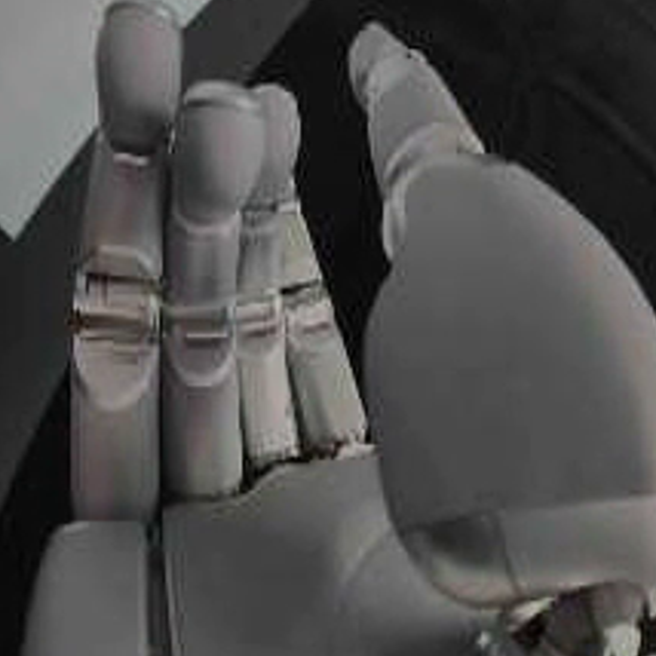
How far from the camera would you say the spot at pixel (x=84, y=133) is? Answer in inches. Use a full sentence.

Looking through the camera, the spot at pixel (x=84, y=133) is about 7.4 inches away.

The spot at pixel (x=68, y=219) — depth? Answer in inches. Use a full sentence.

In camera coordinates, the spot at pixel (x=68, y=219) has a depth of 8.8 inches.

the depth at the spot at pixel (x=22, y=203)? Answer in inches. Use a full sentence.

The spot at pixel (x=22, y=203) sits 6.7 inches from the camera.

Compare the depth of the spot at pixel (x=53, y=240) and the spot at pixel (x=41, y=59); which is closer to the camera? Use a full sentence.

Looking at the spot at pixel (x=53, y=240) and the spot at pixel (x=41, y=59), what sits nearer the lens is the spot at pixel (x=41, y=59).

